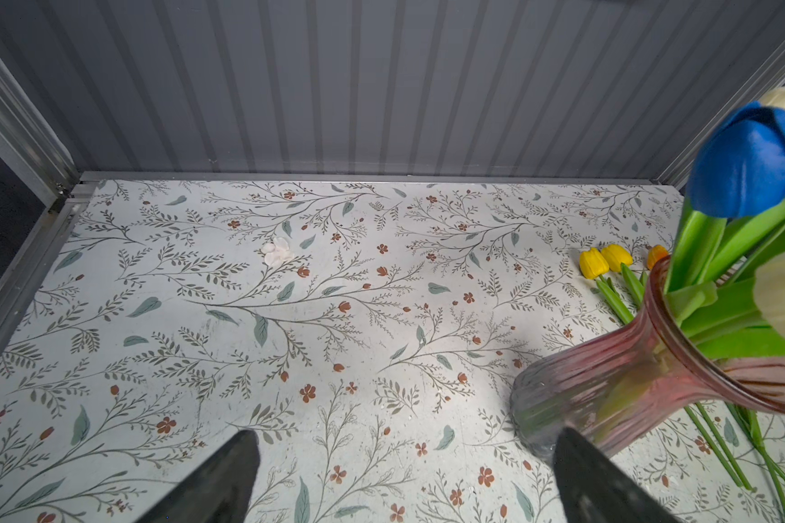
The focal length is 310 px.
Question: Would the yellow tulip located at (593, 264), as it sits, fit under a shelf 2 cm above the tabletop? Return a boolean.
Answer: False

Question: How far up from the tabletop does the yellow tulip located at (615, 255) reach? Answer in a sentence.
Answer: It stands 2.9 cm high.

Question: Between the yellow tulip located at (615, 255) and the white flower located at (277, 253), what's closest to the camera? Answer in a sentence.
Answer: The white flower sits closer.

